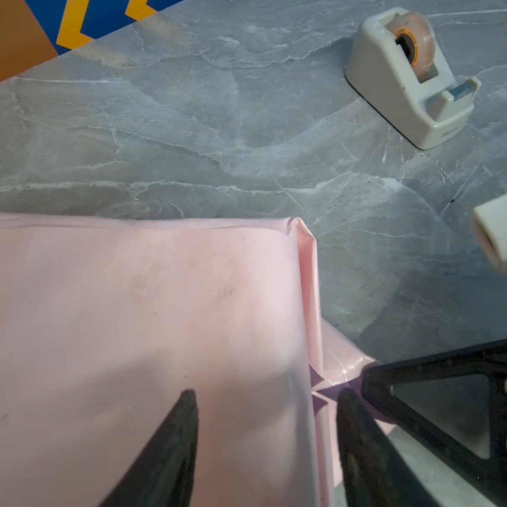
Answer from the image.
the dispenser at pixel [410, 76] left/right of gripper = right
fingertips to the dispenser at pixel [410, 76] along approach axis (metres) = 0.22
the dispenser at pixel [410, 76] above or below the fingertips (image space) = above
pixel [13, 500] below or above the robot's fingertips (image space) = below
